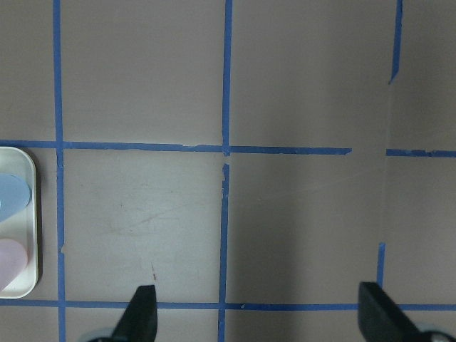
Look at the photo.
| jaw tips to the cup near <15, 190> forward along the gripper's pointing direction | 281 mm |
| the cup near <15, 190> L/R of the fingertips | Left |
